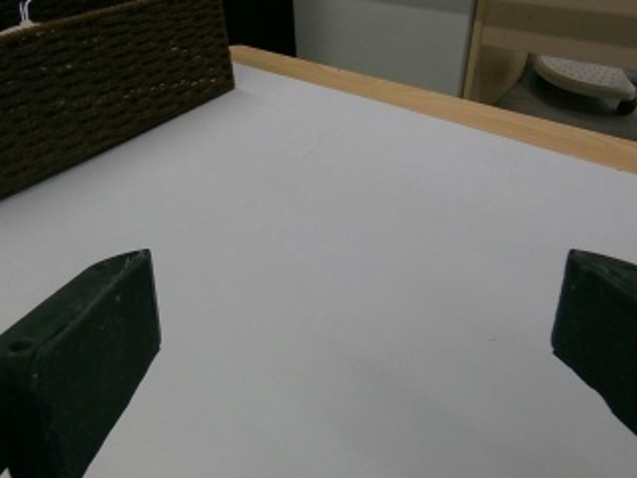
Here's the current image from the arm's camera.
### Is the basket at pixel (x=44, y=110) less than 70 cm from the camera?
Yes

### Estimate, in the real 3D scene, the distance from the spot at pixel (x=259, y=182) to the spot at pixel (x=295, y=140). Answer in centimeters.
7.4 cm

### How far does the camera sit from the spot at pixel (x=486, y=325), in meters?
0.256 m

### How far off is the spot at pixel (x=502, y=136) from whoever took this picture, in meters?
0.410 m

